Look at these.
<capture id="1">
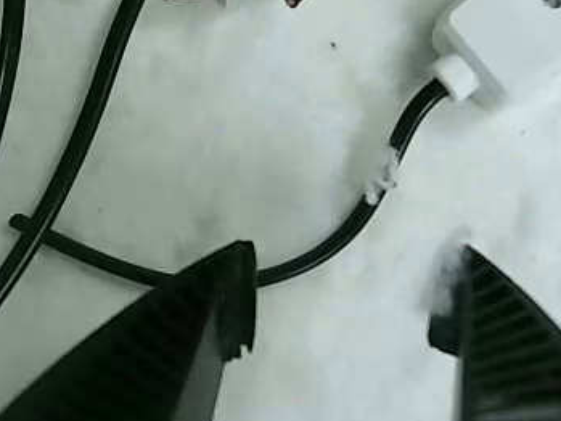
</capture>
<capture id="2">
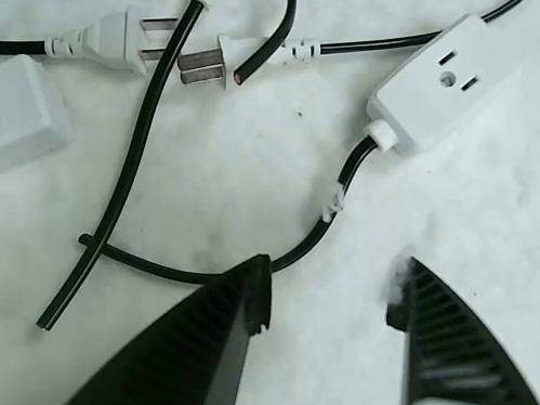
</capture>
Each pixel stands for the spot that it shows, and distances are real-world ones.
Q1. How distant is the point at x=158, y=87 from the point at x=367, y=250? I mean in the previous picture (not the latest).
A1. 0.069 meters.

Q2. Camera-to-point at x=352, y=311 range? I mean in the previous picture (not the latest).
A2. 0.178 meters.

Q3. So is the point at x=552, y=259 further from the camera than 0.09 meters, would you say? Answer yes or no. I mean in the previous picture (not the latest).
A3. Yes.

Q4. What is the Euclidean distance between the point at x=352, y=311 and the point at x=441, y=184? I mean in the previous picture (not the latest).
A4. 0.039 meters.

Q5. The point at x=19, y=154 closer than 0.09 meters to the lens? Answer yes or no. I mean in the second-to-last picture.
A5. No.

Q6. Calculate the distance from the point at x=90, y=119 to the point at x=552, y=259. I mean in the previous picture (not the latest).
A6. 0.119 meters.

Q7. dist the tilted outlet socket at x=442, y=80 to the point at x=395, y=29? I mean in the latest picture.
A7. 0.038 meters.

